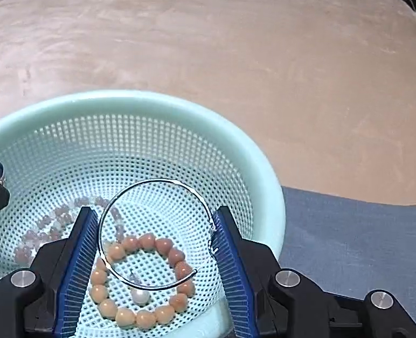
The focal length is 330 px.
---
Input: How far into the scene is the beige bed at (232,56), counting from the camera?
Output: ~45.9 cm
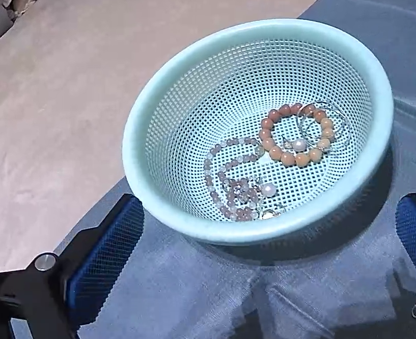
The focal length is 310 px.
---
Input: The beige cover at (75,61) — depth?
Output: ~50.6 cm
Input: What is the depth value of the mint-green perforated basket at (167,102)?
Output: ~28.0 cm
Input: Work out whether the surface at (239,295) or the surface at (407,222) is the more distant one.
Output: the surface at (239,295)
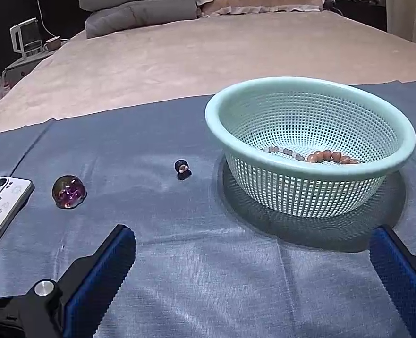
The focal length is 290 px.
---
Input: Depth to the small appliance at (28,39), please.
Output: ~137.5 cm
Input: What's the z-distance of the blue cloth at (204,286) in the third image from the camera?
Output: ~21.7 cm
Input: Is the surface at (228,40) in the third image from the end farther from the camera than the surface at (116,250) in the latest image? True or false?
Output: true
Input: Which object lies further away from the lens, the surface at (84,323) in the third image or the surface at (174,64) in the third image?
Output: the surface at (174,64) in the third image
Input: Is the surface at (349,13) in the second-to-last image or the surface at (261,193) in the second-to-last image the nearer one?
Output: the surface at (261,193) in the second-to-last image
